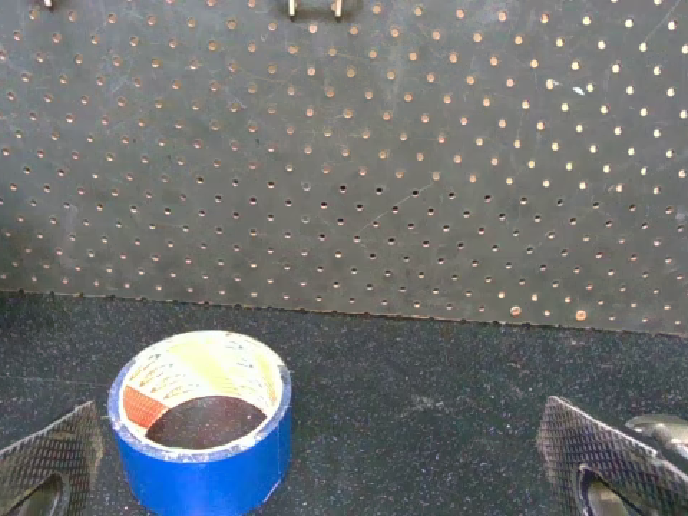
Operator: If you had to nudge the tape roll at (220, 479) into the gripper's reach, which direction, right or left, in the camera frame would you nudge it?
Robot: right
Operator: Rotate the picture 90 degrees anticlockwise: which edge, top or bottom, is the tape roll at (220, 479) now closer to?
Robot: bottom
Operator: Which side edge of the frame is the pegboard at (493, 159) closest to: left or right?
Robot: right
